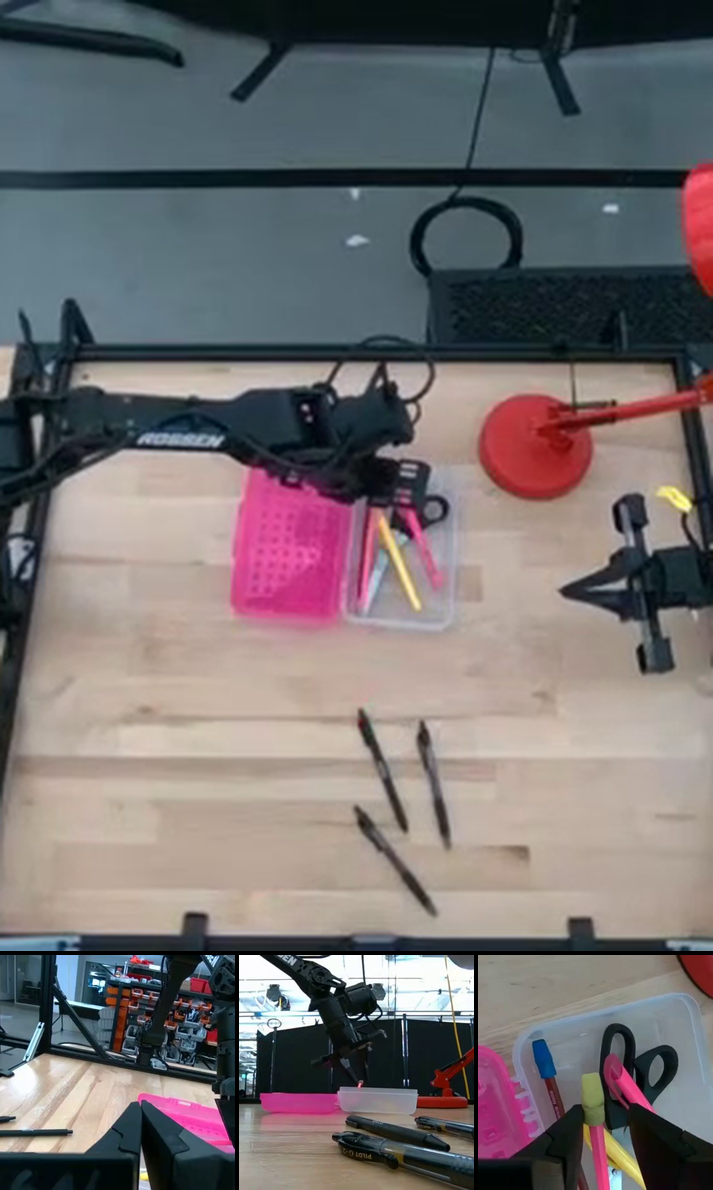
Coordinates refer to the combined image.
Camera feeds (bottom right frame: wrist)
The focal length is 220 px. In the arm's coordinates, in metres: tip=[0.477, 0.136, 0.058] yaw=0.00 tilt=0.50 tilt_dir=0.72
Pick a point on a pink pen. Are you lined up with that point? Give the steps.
Pink pen: at (626, 1086)
Where the gripper would land: (604, 1110)
Error right in the image ~ 0.032 m
Error up in the image ~ 0.009 m
Image right, in the arm's axes = (cos(yaw), sin(yaw)) = (cos(0.00), sin(0.00)) = (1.000, 0.000)
Image up, in the arm's axes = (-sin(yaw), cos(yaw)) = (0.000, 1.000)
Move = error right * image right + error up * image up = 0.032 * (1.000, 0.000) + 0.009 * (0.000, 1.000) = (0.032, 0.009) m
Goal = tip + move = (0.477, 0.136) + (0.032, 0.009) = (0.509, 0.145) m
Distance to move = sqrt(0.032**2 + 0.009**2) = 0.033 m
Lined up (within 0.02 m)? 0.033 >= 0.02, so no
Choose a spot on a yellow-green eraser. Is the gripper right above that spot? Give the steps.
Yellow-green eraser: at (593, 1107)
Where the gripper would land: (604, 1110)
Error right in the image ~ -0.007 m
Error up in the image ~ 0.002 m
Image right, in the arm's axes = (cos(yaw), sin(yaw)) = (cos(0.00), sin(0.00)) = (1.000, 0.000)
Image up, in the arm's axes = (-sin(yaw), cos(yaw)) = (0.000, 1.000)
Move = error right * image right + error up * image up = -0.007 * (1.000, 0.000) + 0.002 * (0.000, 1.000) = (-0.007, 0.002) m
Goal = tip + move = (0.477, 0.136) + (-0.007, 0.002) = (0.470, 0.138) m
Distance to move = sqrt((-0.007)**2 + 0.002**2) = 0.007 m
Lined up (within 0.02 m)? 0.007 < 0.02, so yes
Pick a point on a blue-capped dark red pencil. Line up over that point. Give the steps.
Blue-capped dark red pencil: at (549, 1081)
Where the gripper would land: (604, 1110)
Error right in the image ~ -0.018 m
Error up in the image ~ 0.013 m
Image right, in the arm's axes = (cos(yaw), sin(yaw)) = (cos(0.00), sin(0.00)) = (1.000, 0.000)
Image up, in the arm's axes = (-sin(yaw), cos(yaw)) = (0.000, 1.000)
Move = error right * image right + error up * image up = -0.018 * (1.000, 0.000) + 0.013 * (0.000, 1.000) = (-0.018, 0.013) m
Goal = tip + move = (0.477, 0.136) + (-0.018, 0.013) = (0.459, 0.149) m
Distance to move = sqrt((-0.018)**2 + 0.013**2) = 0.022 m
Lined up before moving (within 0.02 m)? 0.022 >= 0.02, so no
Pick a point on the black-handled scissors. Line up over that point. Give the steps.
Black-handled scissors: at (645, 1076)
Where the gripper would land: (604, 1110)
Error right in the image ~ 0.055 m
Error up in the image ~ 0.015 m
Image right, in the arm's axes = (cos(yaw), sin(yaw)) = (cos(0.00), sin(0.00)) = (1.000, 0.000)
Image up, in the arm's axes = (-sin(yaw), cos(yaw)) = (0.000, 1.000)
Move = error right * image right + error up * image up = 0.055 * (1.000, 0.000) + 0.015 * (0.000, 1.000) = (0.055, 0.015) m
Goal = tip + move = (0.477, 0.136) + (0.055, 0.015) = (0.532, 0.151) m
Distance to move = sqrt(0.055**2 + 0.015**2) = 0.057 m
Lined up before moving (within 0.02 m)? 0.057 >= 0.02, so no
